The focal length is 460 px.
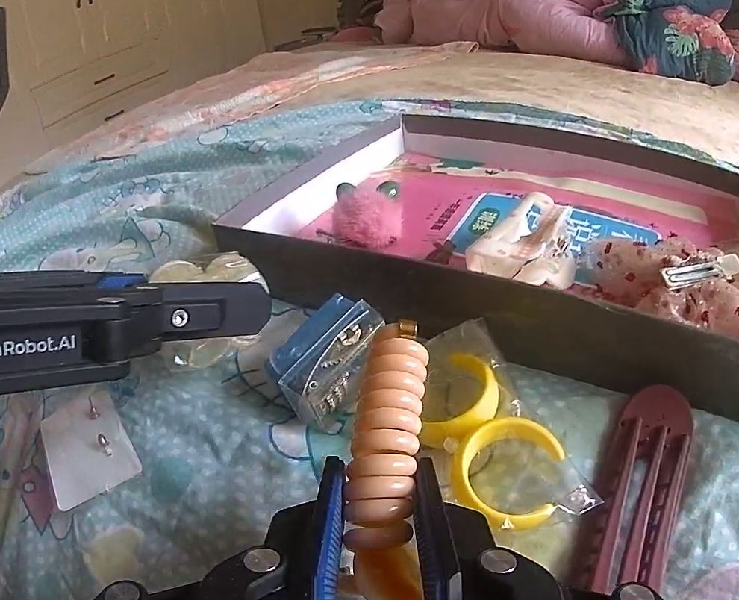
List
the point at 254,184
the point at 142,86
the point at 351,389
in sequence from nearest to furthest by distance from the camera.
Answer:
1. the point at 351,389
2. the point at 254,184
3. the point at 142,86

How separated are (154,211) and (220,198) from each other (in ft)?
0.188

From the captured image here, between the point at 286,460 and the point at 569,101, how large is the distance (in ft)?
1.924

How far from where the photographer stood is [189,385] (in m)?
0.186

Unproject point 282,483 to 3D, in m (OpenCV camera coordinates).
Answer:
(-0.030, 0.062, 0.146)

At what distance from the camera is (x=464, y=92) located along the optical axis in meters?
0.583

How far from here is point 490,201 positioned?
0.291 metres

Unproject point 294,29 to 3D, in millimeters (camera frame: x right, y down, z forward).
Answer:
(-461, -1692, 2464)

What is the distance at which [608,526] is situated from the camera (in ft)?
0.369

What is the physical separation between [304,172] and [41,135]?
2127mm

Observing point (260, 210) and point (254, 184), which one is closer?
point (260, 210)

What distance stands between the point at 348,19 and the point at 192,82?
0.951 m

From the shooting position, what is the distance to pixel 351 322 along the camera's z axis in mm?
165

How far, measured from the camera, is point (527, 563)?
0.216ft

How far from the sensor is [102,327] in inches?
3.54

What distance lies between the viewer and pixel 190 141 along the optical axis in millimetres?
530

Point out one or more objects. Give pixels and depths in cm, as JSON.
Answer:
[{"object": "bagged blue clip", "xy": [327, 355], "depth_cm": 15.9}, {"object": "maroon hair clip", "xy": [637, 467], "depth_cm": 12.7}, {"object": "earring card", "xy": [88, 460], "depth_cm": 15.2}, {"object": "orange ribbed hair clip", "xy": [387, 422], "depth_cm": 11.1}, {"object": "box", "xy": [532, 318], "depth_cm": 15.8}]

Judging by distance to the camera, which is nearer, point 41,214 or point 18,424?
point 18,424
